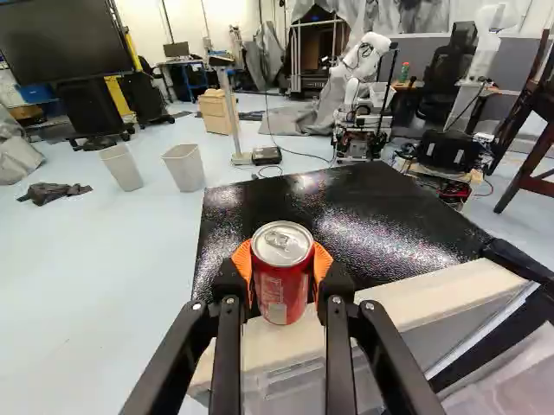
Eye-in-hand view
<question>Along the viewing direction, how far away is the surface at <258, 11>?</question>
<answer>Around 6.87m.</answer>
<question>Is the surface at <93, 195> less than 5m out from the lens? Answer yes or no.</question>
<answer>Yes.</answer>
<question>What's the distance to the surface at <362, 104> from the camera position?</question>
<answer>Around 2.21m.</answer>
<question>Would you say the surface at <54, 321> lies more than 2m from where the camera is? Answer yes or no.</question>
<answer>No.</answer>
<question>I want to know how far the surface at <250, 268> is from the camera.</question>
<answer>Around 0.16m.</answer>
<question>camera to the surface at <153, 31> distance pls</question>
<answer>Around 5.03m.</answer>
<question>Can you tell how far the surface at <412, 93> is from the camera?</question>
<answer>Around 2.31m.</answer>
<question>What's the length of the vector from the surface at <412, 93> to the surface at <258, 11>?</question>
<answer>Around 7.57m.</answer>
